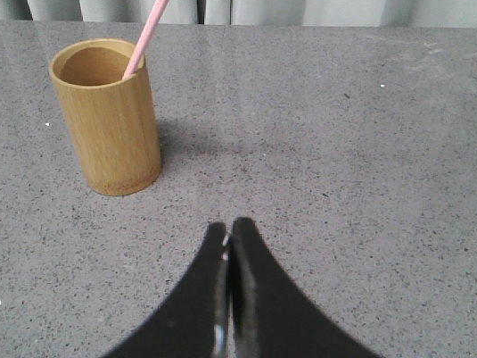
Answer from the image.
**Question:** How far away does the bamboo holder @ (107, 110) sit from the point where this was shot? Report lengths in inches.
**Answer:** Maybe 14.0 inches.

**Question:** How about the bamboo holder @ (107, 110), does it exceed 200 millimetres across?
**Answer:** nope

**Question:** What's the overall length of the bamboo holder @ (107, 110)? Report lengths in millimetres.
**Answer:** That's around 147 millimetres.

